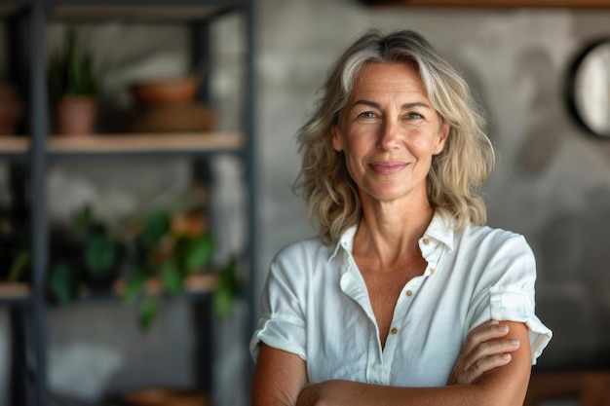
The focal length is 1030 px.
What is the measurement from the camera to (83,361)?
429 centimetres

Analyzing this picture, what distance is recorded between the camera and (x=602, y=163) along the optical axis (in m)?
4.70

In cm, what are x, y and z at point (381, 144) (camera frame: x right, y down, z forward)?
(14, -11, 191)

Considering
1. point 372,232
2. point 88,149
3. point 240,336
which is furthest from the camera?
point 240,336

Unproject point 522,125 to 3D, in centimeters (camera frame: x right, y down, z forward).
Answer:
(97, -35, 459)

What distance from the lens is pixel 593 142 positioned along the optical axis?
15.3 ft

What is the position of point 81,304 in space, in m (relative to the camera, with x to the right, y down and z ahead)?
(-0.88, 0.40, 4.03)

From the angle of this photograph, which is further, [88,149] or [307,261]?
[88,149]

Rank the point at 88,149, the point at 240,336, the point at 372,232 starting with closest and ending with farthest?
1. the point at 372,232
2. the point at 88,149
3. the point at 240,336

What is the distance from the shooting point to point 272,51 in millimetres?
4348

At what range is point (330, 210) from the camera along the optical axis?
211 centimetres

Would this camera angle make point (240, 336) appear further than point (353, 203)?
Yes

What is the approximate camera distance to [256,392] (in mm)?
1957

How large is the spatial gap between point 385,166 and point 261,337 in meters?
0.41

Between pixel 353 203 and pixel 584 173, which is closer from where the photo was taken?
pixel 353 203

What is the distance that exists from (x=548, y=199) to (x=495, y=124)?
0.43m

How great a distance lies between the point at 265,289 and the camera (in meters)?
2.07

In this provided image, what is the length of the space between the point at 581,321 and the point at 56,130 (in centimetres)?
248

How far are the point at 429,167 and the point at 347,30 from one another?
2519mm

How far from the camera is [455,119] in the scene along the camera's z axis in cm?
195

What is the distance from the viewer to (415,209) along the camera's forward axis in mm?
1994

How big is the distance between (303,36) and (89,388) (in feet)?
5.70

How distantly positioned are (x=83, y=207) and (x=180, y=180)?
0.42 m
